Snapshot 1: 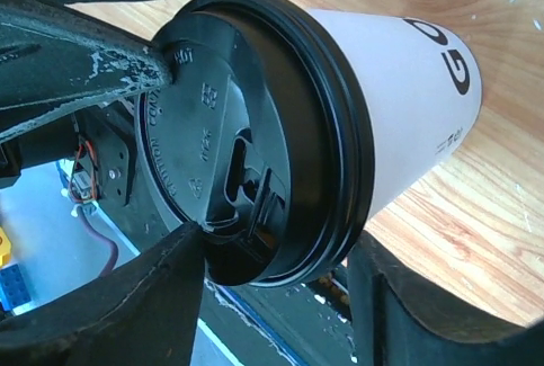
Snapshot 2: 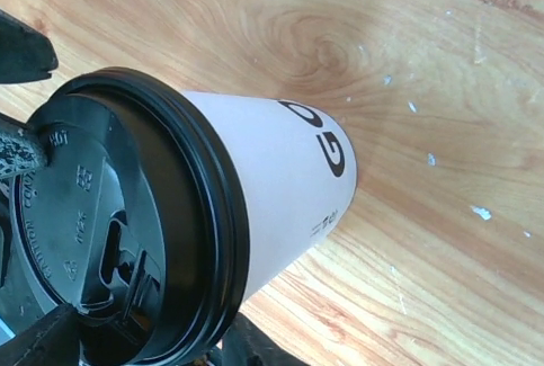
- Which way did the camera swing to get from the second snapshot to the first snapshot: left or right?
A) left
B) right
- A
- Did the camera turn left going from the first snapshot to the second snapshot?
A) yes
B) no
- B
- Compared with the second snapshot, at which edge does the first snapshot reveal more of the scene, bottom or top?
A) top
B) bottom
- B
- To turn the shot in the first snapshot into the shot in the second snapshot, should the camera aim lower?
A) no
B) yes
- A
